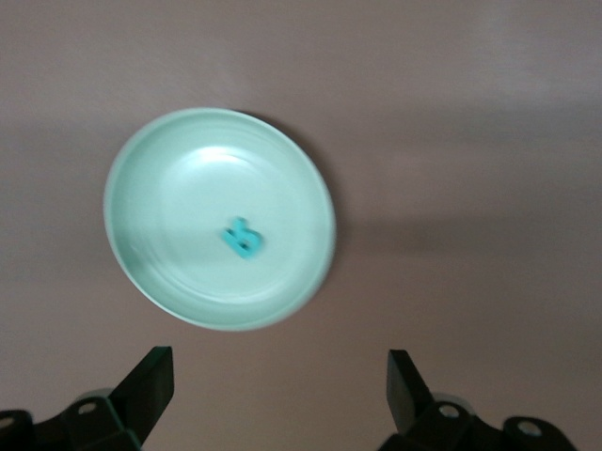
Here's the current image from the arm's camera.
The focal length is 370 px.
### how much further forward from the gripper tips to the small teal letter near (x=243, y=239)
16.7 centimetres from the fingertips.

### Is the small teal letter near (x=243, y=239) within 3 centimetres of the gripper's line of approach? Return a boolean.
false

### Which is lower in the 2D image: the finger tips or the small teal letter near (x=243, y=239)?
The finger tips are lower in the 2D image.

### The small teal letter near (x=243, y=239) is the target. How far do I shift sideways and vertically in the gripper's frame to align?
It's 4.4 centimetres to the left and 3.9 centimetres up in the gripper's frame.

